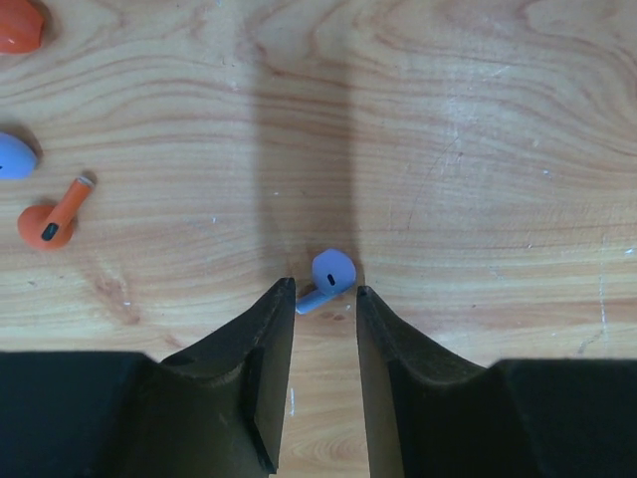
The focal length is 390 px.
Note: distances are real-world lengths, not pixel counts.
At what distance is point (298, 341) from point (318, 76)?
10.9 cm

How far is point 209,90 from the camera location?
0.114 meters

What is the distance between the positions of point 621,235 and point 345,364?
120 mm

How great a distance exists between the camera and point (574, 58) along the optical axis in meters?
0.107

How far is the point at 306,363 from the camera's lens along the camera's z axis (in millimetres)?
178

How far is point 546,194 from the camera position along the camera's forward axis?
12.9 cm

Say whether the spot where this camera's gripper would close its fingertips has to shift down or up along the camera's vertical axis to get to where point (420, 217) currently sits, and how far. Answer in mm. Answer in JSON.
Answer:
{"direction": "up", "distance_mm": 27}

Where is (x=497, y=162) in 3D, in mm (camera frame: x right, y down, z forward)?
(55, -25, 124)

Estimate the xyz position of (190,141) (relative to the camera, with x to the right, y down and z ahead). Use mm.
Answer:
(-43, -32, 123)

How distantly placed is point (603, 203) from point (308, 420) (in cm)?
16.5

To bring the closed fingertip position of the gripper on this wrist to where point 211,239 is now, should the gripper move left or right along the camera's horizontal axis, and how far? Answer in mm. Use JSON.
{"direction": "left", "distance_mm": 41}

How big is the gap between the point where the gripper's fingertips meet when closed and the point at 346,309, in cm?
1.6

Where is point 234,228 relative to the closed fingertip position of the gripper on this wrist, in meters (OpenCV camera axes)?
(-0.032, -0.024, -0.009)

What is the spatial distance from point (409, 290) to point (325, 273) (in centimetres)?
3.4

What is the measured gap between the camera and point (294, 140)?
0.122 metres

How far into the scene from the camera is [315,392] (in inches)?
7.47

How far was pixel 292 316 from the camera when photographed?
14.2 centimetres

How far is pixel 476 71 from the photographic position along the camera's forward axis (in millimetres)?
109

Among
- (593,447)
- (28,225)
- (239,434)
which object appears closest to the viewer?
(593,447)

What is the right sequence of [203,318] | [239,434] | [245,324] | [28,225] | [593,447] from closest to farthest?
[593,447] < [239,434] < [245,324] < [28,225] < [203,318]

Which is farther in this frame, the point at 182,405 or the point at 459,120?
the point at 459,120

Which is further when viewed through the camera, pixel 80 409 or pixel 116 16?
pixel 116 16

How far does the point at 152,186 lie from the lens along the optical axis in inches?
5.21

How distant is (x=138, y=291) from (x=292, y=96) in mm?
101

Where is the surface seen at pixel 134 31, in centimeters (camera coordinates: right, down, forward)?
(-5.3, -5.8, 10.6)

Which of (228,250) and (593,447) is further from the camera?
(228,250)

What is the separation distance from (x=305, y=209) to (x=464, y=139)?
2.21 inches
